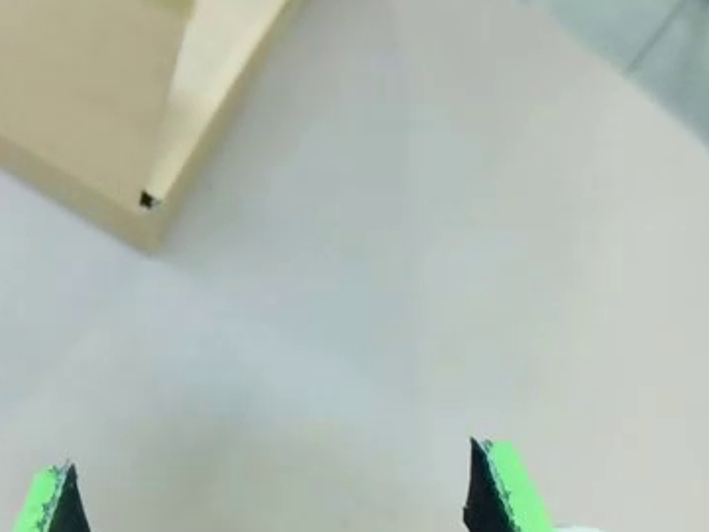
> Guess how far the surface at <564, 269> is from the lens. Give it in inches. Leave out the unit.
15.9
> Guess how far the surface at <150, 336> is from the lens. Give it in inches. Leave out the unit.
13.3
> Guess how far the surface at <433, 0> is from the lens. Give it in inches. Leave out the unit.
16.0
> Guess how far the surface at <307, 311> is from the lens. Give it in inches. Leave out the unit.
14.2
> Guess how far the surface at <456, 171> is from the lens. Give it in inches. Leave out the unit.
15.5
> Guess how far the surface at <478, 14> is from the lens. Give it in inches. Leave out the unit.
16.2
